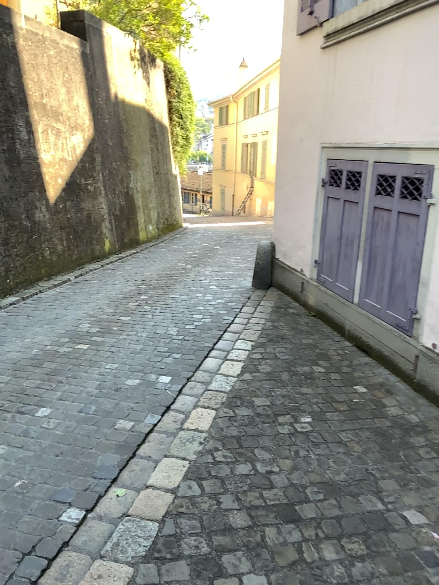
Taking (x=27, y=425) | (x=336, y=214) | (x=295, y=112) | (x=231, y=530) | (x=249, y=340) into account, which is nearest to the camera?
(x=231, y=530)

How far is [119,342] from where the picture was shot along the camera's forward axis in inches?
154

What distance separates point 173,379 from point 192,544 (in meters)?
1.49

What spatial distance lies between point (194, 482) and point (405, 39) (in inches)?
119

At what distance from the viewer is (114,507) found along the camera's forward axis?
2.03 meters

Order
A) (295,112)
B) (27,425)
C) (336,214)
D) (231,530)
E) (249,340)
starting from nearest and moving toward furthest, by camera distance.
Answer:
(231,530)
(27,425)
(249,340)
(336,214)
(295,112)

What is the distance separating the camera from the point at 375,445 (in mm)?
2598

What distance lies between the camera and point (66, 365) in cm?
343

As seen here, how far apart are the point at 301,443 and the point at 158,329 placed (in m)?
2.04

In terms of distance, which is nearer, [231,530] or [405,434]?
[231,530]

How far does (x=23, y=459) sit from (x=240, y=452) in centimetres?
104

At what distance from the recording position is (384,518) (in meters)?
2.07

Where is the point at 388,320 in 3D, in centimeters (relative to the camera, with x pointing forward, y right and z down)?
(358, 124, 21)

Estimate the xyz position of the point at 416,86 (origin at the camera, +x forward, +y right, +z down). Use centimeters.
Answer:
(310, 125, -130)

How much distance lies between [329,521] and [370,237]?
91.9 inches

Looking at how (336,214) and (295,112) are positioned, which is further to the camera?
(295,112)

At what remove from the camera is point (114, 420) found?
107 inches

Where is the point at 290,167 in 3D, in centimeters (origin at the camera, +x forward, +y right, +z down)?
(498, 72, -127)

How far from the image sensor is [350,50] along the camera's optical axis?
12.7ft

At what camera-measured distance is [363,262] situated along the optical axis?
152 inches

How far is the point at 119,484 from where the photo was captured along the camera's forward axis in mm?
2174

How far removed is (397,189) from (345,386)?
55.7 inches

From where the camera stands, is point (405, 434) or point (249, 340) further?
point (249, 340)
